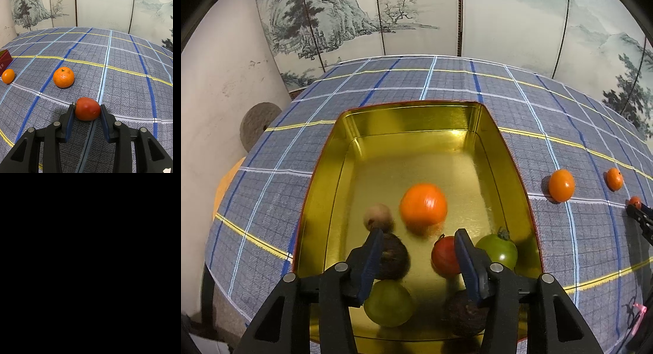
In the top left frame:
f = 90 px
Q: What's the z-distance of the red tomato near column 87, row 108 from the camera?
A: 10.0 centimetres.
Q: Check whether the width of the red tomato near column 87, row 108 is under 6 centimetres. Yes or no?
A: Yes.
